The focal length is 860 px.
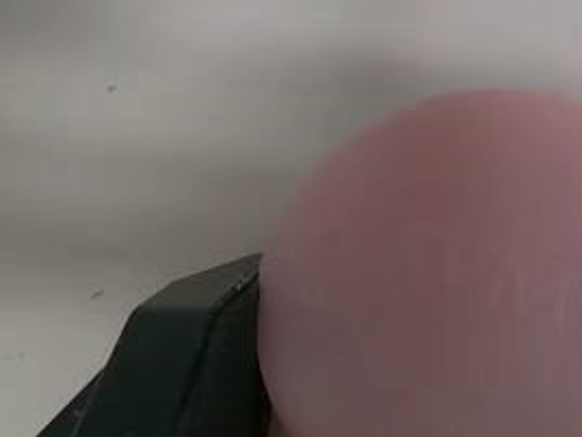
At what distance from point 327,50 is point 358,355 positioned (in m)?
0.061

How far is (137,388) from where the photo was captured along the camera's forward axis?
68 millimetres

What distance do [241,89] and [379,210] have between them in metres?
0.047

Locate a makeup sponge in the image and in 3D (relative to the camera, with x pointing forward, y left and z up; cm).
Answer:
(511, 336), at (7.6, -2.0, -1.1)

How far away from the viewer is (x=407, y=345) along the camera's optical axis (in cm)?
7.7

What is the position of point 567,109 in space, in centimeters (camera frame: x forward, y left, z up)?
(8.6, -2.9, 1.2)

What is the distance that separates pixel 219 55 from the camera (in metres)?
0.127

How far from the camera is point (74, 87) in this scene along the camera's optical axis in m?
0.126

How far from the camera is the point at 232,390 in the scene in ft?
0.255

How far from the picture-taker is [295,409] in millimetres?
77

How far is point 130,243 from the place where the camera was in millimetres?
115

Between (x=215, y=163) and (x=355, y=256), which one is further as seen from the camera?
(x=215, y=163)

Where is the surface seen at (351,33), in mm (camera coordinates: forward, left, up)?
(127, -9, 28)

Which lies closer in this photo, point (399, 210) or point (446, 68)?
point (399, 210)

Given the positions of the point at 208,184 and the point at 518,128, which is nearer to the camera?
the point at 518,128

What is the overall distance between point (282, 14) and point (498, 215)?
0.061 m

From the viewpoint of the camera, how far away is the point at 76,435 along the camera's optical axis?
65mm

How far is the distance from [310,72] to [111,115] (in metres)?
0.029
